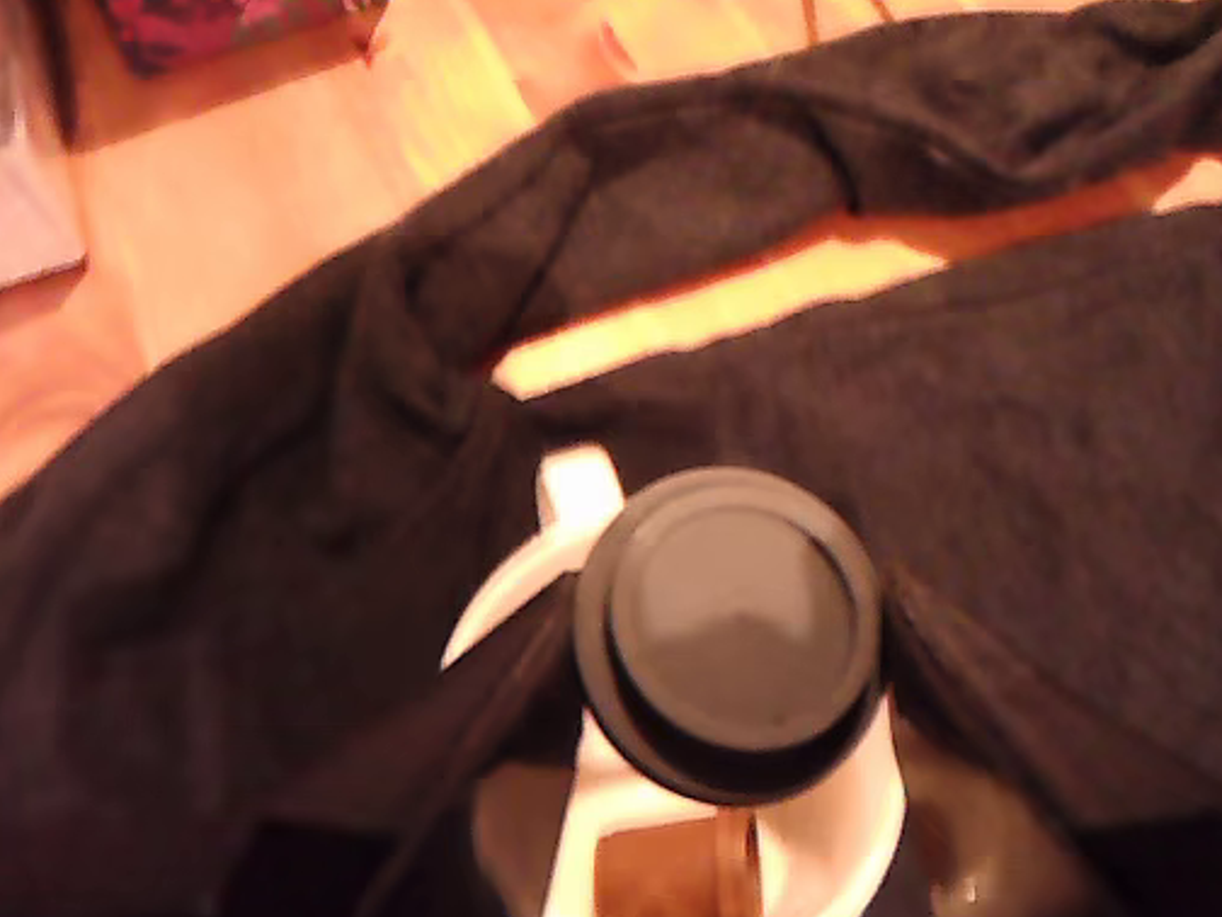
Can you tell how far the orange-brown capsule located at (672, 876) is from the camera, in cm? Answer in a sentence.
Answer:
Looking through the camera, the orange-brown capsule located at (672, 876) is about 22.4 centimetres away.
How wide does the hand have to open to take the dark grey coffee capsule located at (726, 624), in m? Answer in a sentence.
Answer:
The dark grey coffee capsule located at (726, 624) has a width of 0.031 metres.
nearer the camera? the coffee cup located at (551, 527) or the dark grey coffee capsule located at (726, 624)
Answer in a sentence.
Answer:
Of the coffee cup located at (551, 527) and the dark grey coffee capsule located at (726, 624), the camera is closer to the dark grey coffee capsule.
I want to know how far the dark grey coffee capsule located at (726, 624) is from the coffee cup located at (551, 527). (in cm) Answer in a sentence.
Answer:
The dark grey coffee capsule located at (726, 624) and the coffee cup located at (551, 527) sit about 11.7 centimetres from each other.
